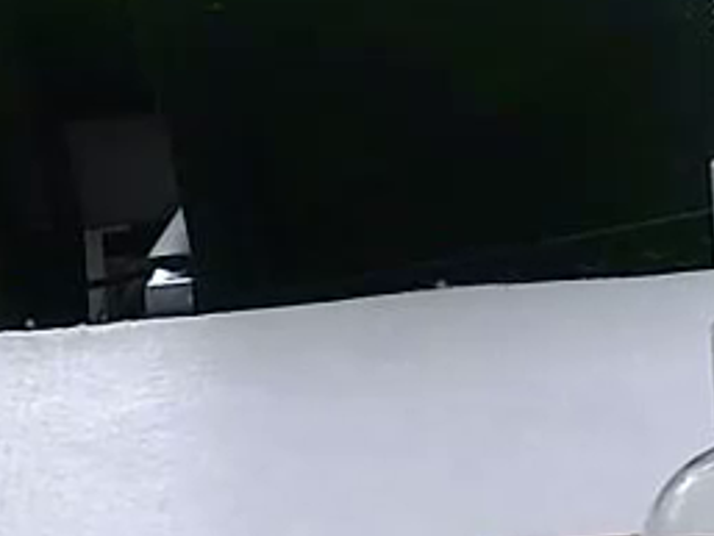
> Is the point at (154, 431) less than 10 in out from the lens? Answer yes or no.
No
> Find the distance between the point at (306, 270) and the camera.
68.3 cm
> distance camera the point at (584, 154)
65.2 cm
